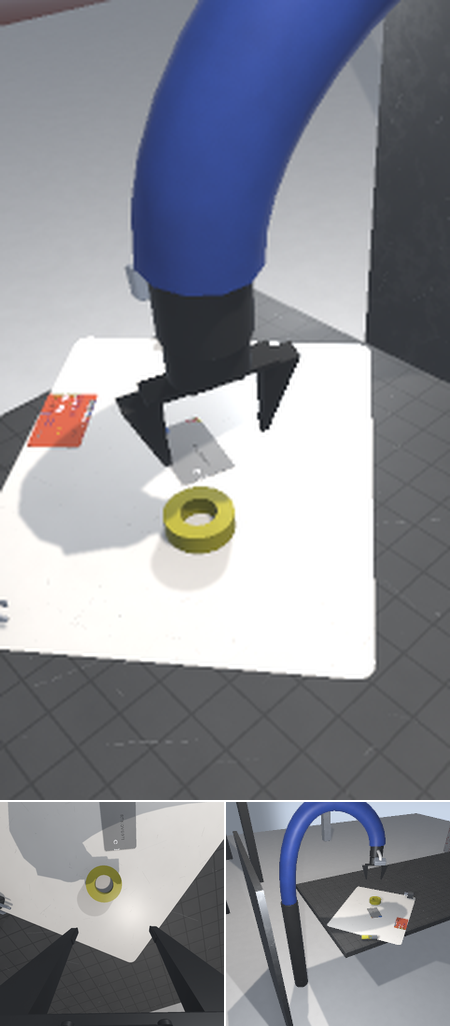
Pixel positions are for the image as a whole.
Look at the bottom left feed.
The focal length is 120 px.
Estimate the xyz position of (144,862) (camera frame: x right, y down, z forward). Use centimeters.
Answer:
(5.9, -9.1, 20.6)

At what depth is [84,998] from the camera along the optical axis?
1.030ft

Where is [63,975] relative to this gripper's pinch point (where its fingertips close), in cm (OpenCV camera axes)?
(-12.0, 13.5, 16.6)

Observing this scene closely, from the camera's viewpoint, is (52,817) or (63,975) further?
(63,975)

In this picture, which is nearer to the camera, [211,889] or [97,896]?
[97,896]

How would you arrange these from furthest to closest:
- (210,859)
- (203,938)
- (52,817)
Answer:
(203,938) → (210,859) → (52,817)

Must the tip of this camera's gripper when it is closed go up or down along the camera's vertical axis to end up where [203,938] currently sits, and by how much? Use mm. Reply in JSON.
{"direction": "down", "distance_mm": 41}

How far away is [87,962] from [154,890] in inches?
8.54

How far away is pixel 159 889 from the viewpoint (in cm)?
22.3

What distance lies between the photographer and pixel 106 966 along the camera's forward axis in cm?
28.0

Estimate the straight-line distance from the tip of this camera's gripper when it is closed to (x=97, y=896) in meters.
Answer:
0.101

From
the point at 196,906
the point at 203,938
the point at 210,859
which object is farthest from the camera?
the point at 203,938

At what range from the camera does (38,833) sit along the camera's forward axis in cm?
18.3

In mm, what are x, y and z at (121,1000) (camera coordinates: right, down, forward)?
(26, 243, 324)

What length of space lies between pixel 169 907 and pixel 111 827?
7.10 inches

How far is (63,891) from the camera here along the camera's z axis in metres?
0.215

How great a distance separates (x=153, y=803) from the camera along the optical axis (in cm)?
17.8

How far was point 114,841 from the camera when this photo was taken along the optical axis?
0.191 meters

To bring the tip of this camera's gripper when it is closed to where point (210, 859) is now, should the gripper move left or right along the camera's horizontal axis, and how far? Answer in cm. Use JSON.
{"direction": "right", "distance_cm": 17.8}

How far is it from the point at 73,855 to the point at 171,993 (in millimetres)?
416

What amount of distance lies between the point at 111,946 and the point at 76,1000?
0.640 feet

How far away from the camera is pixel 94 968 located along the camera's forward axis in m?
0.280

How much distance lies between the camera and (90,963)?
27.4 centimetres

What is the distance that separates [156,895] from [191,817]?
0.133 metres

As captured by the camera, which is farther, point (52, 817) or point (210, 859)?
point (210, 859)

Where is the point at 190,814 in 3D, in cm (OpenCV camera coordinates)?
(12.6, -15.9, 18.5)

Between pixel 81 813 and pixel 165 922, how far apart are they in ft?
0.804
